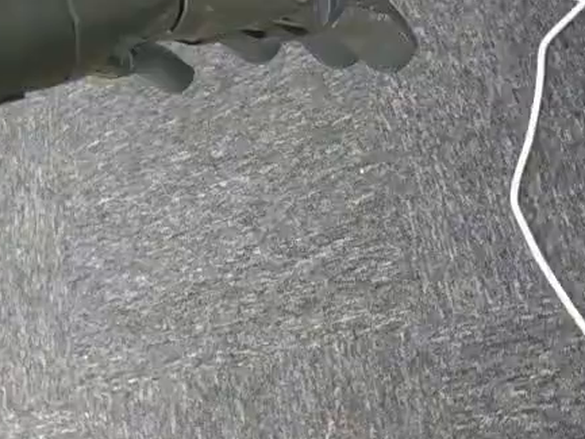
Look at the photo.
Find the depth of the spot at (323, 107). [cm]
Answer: 68.0 centimetres
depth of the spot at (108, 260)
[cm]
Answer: 75.4 centimetres
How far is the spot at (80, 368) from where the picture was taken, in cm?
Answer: 72.9 centimetres
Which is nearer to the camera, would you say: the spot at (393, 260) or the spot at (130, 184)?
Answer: The spot at (393, 260)
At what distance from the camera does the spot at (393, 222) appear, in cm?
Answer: 61.0 centimetres
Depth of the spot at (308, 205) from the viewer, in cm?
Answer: 65.6 centimetres
